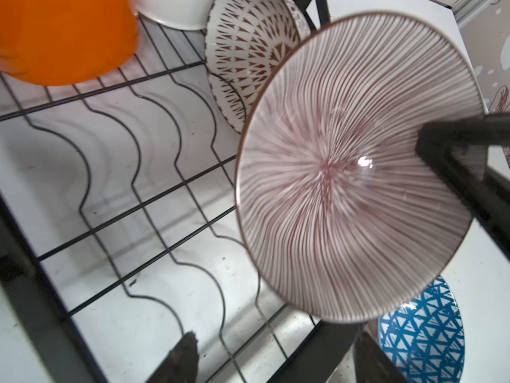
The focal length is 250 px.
required TCP move to reach the striped bowl @ (x=344, y=174)	Right 2 inches, up 1 inch and forward 3 inches
